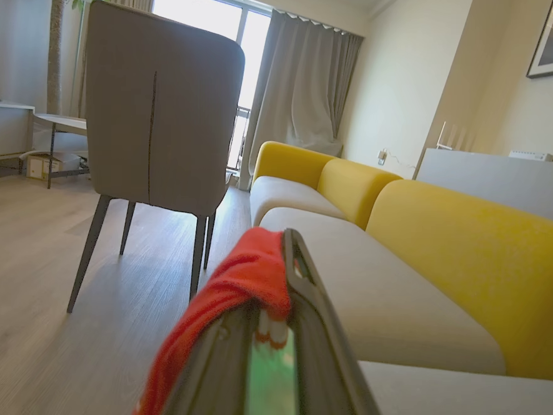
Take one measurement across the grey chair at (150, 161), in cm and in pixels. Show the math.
Actual size ≈ 38.5 cm
Edge pixels: (89, 157), (225, 167)
Size in the image = √((225 − 89)² + (167 − 157)²) = 136 px
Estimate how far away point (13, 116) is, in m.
1.979
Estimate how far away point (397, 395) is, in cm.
47.6
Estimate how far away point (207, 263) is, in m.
1.503
